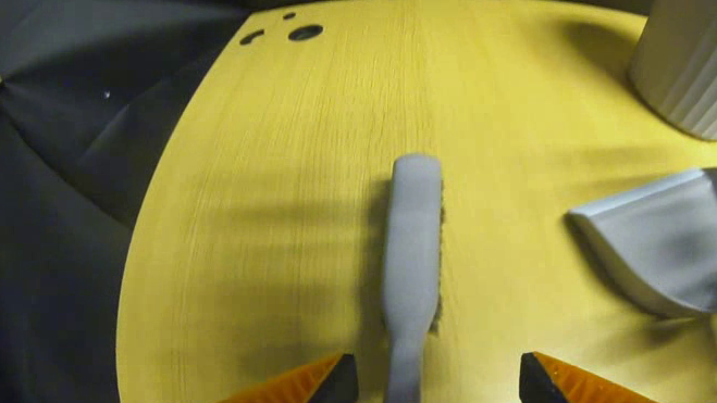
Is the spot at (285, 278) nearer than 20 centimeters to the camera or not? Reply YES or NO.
NO
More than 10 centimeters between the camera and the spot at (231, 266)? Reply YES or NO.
YES
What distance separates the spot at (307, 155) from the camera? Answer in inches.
approx. 13 inches
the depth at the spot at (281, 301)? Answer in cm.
approx. 26 centimeters
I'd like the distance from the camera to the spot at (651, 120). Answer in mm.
approx. 291 millimeters
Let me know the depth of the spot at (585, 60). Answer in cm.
approx. 36 centimeters
